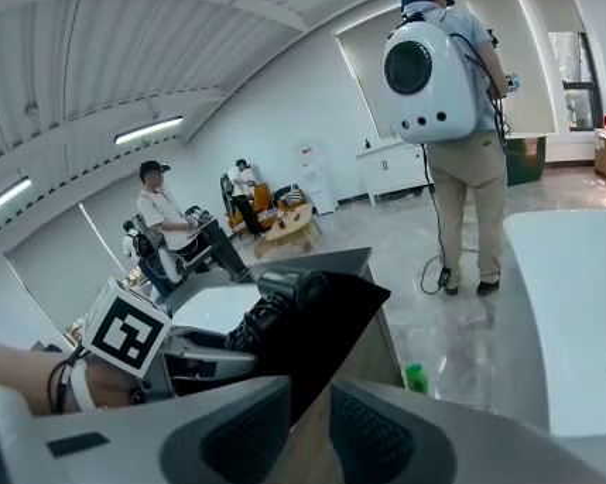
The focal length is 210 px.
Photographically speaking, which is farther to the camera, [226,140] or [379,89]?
[226,140]

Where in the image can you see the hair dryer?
[283,287]

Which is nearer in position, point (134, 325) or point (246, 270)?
point (134, 325)

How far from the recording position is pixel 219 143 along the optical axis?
4.395 meters

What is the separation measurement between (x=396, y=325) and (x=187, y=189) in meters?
5.467

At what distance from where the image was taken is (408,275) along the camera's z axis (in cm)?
146.6

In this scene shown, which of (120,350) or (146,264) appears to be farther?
(146,264)

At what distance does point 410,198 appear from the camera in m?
2.771

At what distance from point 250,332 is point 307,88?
3.861 m

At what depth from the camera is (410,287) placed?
1.352 m

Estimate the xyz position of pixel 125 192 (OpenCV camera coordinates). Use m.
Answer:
(-3.796, -1.176, 3.837)

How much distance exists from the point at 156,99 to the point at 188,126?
181.5 centimetres

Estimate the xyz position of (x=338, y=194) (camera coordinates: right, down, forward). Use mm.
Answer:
(628, -871, 3792)

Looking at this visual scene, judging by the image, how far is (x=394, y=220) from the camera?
7.799 feet

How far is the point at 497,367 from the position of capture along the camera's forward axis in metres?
0.612

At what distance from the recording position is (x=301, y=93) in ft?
10.474

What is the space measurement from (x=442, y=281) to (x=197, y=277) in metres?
1.321

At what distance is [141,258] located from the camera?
3051 mm
